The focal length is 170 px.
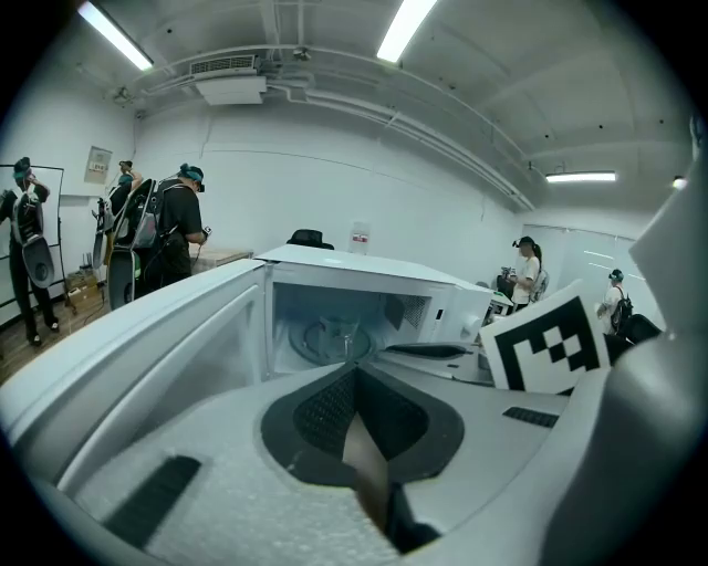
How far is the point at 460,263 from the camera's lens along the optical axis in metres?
2.84

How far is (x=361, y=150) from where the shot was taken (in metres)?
2.03

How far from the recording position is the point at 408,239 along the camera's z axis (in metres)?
2.50

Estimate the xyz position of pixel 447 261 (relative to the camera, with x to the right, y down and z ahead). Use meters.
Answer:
(1.670, -0.352, 2.767)

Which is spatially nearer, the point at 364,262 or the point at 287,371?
the point at 287,371

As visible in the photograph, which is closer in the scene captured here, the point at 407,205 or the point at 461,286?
the point at 461,286

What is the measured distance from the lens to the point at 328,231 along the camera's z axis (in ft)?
7.29

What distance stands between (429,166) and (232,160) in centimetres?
296.6

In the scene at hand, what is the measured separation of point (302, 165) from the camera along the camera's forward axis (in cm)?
193.0

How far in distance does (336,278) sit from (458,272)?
3323 millimetres

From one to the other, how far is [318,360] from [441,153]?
9.719 feet

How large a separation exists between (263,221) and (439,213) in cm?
270.3

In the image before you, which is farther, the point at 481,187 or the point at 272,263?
the point at 481,187

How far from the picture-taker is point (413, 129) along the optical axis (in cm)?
169.1

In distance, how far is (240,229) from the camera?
1.95 meters

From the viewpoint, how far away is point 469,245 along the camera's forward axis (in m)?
2.80

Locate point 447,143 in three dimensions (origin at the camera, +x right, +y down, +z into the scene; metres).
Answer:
(1.284, -1.911, 1.739)

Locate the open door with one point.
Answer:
(144, 343)

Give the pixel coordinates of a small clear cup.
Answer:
(337,336)
